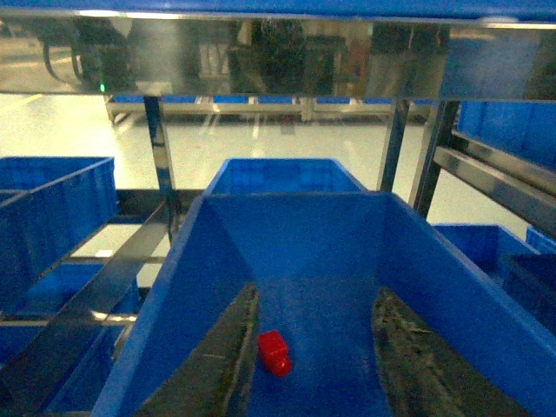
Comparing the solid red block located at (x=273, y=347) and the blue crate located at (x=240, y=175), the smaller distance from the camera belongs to the solid red block.
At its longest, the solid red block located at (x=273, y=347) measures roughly 2.3in.
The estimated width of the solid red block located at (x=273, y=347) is 1.5in.
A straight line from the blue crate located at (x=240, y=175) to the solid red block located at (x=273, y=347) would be 25.3in long.
